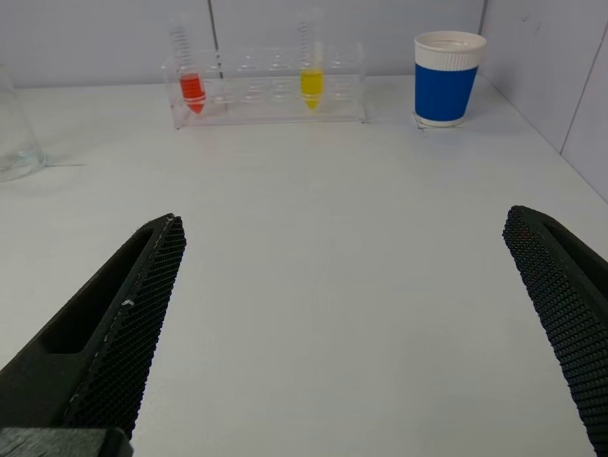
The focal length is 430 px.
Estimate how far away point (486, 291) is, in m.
0.293
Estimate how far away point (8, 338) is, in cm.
27.4
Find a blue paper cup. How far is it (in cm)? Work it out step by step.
Position in the image: (449, 50)
Endpoints: (450, 31), (450, 126)
Apparent size = 126 - 31 = 95 px
Physical size ≈ 10.7 cm
Depth = focal length · physical size / apparent size = 430 · 10.7 / 95 = 48.4 cm
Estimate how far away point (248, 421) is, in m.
0.225
